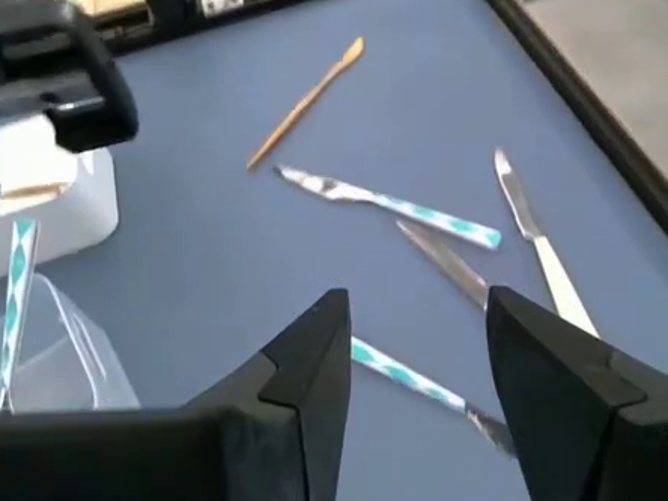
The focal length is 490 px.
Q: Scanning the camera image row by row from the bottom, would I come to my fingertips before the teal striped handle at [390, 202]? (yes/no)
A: yes
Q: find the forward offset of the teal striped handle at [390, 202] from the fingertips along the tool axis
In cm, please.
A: 33.9
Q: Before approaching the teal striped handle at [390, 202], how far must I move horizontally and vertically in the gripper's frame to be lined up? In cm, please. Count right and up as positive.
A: 1.3, -7.5
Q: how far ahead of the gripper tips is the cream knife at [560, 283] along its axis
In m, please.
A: 0.259
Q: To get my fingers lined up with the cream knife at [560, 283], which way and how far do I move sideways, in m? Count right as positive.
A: 0.147
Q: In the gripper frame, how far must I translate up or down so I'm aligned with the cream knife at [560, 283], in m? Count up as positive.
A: -0.119
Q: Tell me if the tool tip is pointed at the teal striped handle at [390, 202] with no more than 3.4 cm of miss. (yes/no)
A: no
